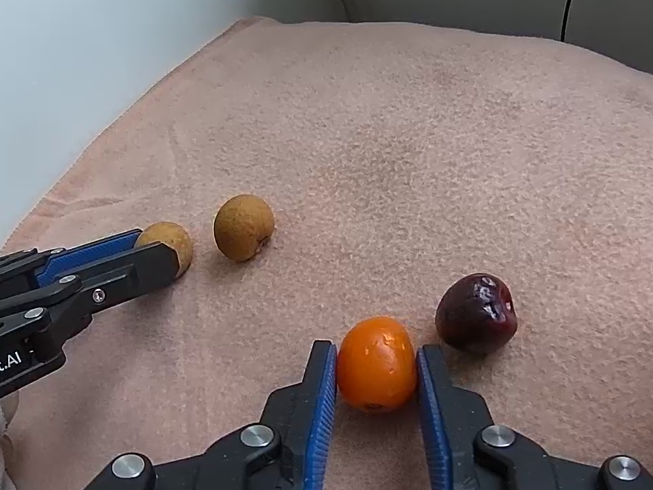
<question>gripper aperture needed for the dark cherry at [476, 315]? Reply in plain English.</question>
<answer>The real width of the dark cherry at [476, 315] is roughly 2.4 cm.</answer>
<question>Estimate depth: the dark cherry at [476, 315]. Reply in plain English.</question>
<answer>The estimated depth of the dark cherry at [476, 315] from the camera is 11.6 cm.</answer>
